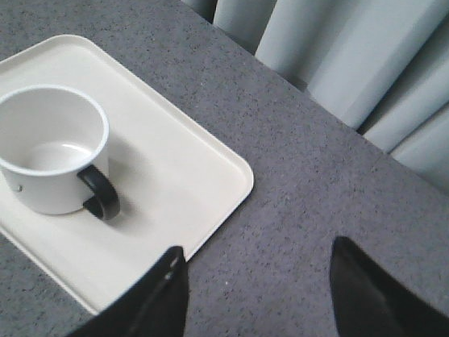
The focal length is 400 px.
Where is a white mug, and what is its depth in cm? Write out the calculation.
Location: (54, 127)
Endpoints: (60, 85), (60, 214)
Size in the image = 214 − 85 = 129 px
Real size ≈ 11.6 cm
Distance from the camera = focal length × real size ÷ size in the image = 400 × 11.6 ÷ 129 = 36.0 cm
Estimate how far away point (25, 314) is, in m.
0.328
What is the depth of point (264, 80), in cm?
55.7
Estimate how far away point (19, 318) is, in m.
0.326
